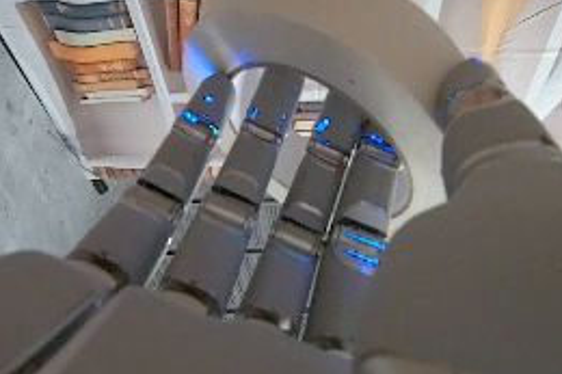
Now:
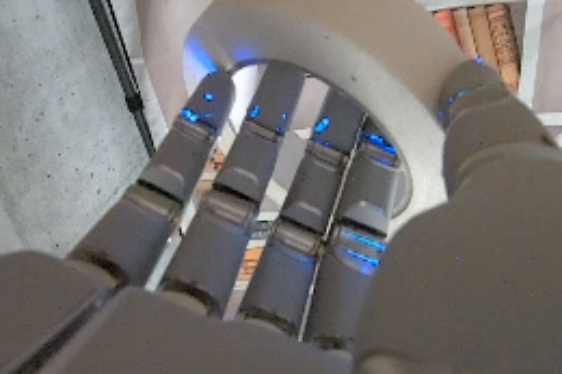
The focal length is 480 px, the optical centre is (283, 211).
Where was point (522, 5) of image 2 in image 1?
out of view
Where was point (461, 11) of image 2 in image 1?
out of view
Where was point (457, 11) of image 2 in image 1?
out of view
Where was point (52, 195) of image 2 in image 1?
out of view
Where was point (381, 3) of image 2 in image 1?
moved
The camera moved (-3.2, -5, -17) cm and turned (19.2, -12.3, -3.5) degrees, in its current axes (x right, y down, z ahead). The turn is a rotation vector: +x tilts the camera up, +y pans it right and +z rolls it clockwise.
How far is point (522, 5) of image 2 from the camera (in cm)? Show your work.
Same point in image 1: out of view, so can't triangulate
Estimated depth ≈ 57.4 cm
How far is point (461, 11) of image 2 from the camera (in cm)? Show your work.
Same point in image 1: out of view, so can't triangulate
Estimated depth ≈ 59.5 cm
